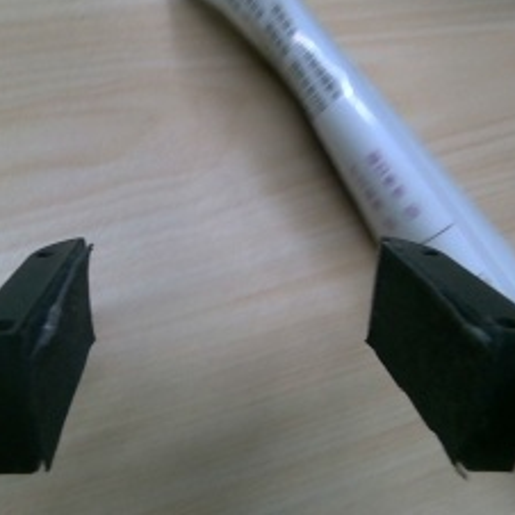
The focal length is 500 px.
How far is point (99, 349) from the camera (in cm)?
13.4
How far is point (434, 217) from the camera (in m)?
0.12
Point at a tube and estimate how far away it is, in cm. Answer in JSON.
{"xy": [349, 128], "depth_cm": 13.1}
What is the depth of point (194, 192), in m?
0.15
